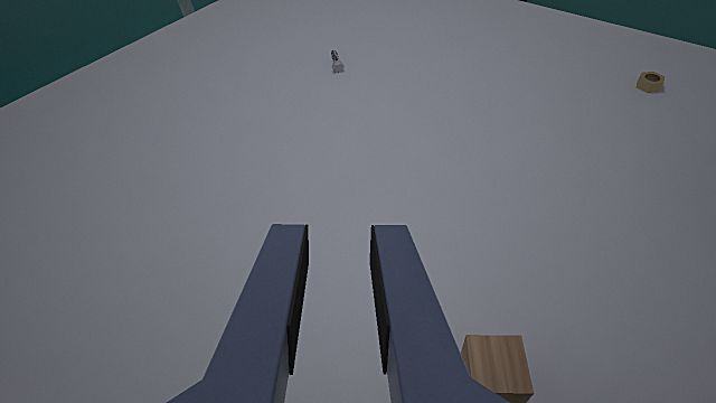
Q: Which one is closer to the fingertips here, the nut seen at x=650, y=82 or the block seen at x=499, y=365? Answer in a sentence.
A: The fingertips lie closer to one of the nut seen at x=650, y=82 and the block seen at x=499, y=365: the block.
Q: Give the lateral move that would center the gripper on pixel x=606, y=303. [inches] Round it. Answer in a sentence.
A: The side-to-side move that centers the gripper on pixel x=606, y=303 is 6 inches to the right.
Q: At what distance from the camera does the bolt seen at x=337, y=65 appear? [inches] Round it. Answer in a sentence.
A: The z-distance from the camera to the bolt seen at x=337, y=65 is 15 inches.
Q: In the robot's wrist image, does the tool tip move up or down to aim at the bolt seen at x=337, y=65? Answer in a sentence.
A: In my own camera frame, to point at the bolt seen at x=337, y=65 I have to go up.
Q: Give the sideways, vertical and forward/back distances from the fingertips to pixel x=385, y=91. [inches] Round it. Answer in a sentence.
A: In the tool frame, pixel x=385, y=91 is offset from the fingertips by 2 inches to the right, 0 inches up and 10 inches forward.
